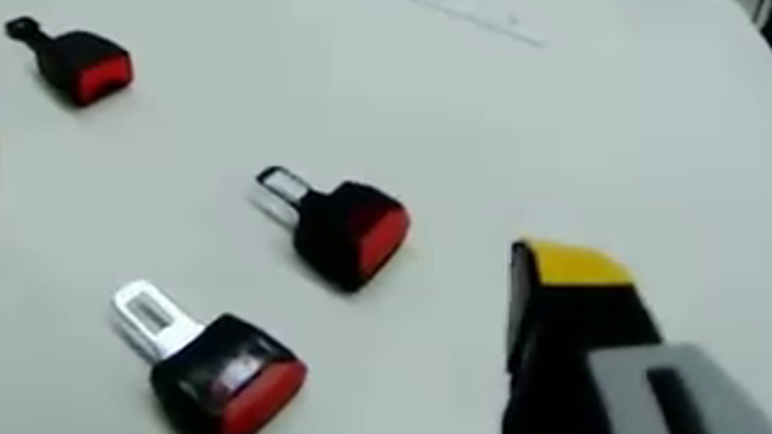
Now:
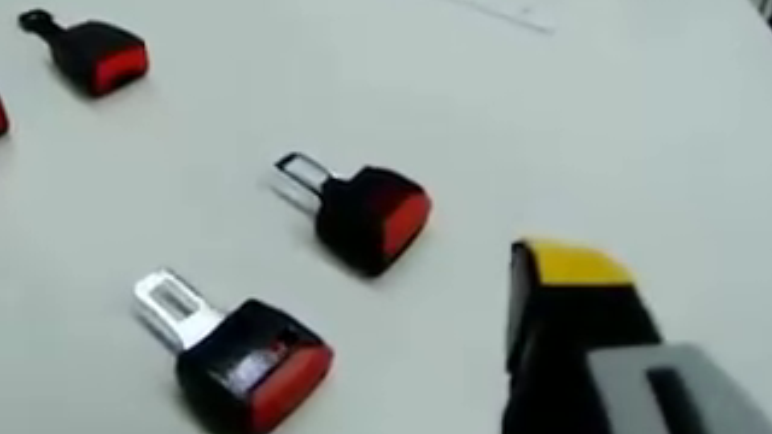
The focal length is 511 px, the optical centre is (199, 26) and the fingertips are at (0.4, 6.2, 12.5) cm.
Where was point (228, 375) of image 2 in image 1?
[202, 387]
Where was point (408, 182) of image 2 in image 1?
[388, 198]
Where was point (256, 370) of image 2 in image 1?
[230, 383]
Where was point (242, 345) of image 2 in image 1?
[216, 359]
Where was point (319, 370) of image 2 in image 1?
[292, 384]
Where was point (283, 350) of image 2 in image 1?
[256, 364]
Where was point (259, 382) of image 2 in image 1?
[233, 394]
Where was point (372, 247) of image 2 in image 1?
[349, 263]
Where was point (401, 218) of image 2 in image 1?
[379, 235]
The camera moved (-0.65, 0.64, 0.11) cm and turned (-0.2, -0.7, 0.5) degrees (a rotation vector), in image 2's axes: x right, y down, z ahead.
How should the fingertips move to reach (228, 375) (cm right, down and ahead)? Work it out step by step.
Same point in image 1: (202, 387)
Lens distortion: too large to triangulate
Estimated depth ≈ 15.0 cm
Right of the camera ≈ 1.0 cm
Down from the camera ≈ 12.4 cm
From the fingertips = (right, down, depth) - fingertips = (1.0, 12.4, 15.0) - (0.4, 6.2, 12.5) = (0.6, 6.2, 2.5) cm
Would closing now pinch that exact spot? no
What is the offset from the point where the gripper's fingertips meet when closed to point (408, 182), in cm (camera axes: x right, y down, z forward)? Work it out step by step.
Same point in image 1: (388, 198)
Lens distortion: too large to triangulate
Estimated depth ≈ 23.6 cm
Right of the camera ≈ 10.7 cm
Down from the camera ≈ 7.9 cm
From the fingertips = (right, down, depth) - fingertips = (10.7, 7.9, 23.6) - (0.4, 6.2, 12.5) = (10.3, 1.7, 11.1) cm
Would closing now pinch that exact spot? no
